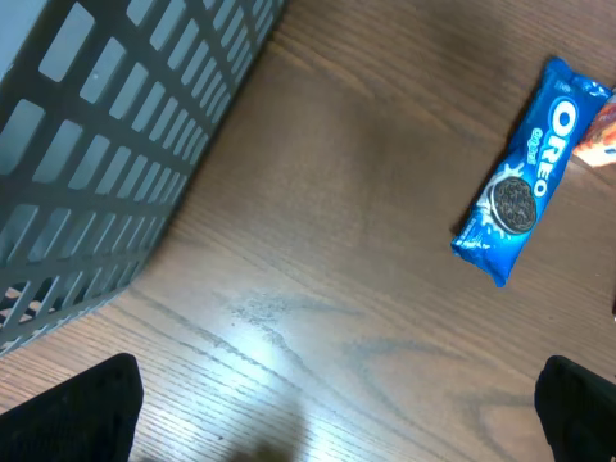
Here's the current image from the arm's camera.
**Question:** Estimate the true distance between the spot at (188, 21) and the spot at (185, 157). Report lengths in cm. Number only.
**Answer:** 12.5

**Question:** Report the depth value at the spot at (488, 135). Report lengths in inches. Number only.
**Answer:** 14.3

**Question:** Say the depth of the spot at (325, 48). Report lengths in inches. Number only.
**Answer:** 14.9

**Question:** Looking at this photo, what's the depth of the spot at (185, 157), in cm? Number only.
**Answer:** 32.0

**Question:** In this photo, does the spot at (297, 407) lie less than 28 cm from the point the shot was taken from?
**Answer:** no

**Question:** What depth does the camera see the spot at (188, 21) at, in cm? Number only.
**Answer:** 21.0

